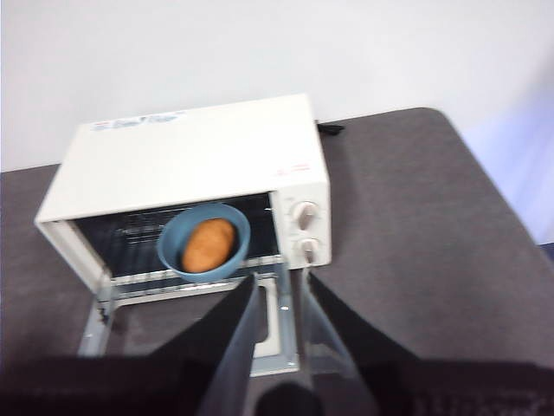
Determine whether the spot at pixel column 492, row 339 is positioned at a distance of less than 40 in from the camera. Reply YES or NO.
YES
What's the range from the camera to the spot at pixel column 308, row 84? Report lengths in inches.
About 32.7 in from the camera.
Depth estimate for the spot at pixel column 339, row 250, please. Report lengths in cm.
Maybe 65.1 cm.
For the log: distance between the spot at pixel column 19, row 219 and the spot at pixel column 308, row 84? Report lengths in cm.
My estimate is 63.8 cm.
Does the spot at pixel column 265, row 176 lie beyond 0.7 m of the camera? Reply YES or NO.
NO
